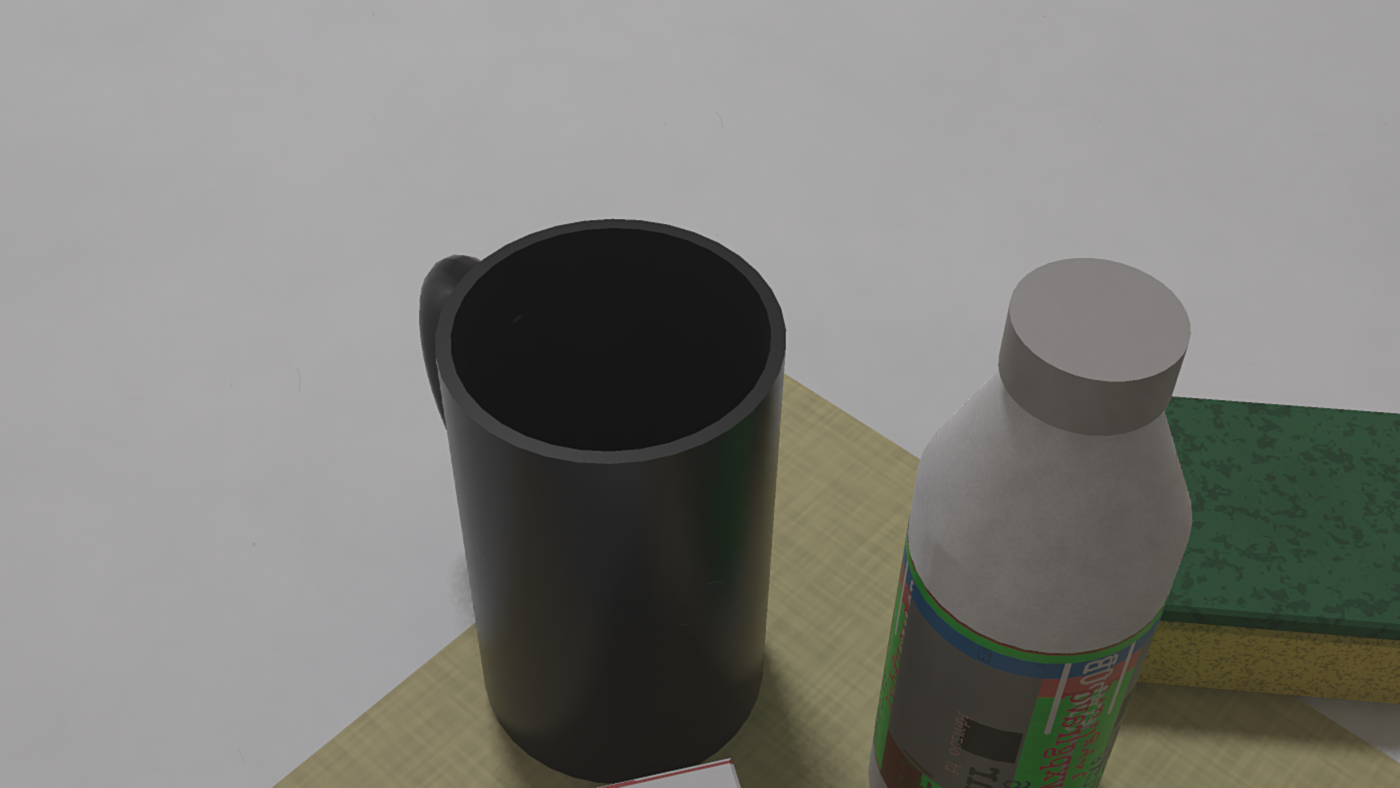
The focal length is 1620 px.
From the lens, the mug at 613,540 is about 12.3 in away.
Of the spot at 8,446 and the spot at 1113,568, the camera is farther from the spot at 8,446.
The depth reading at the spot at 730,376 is 14.0 in.
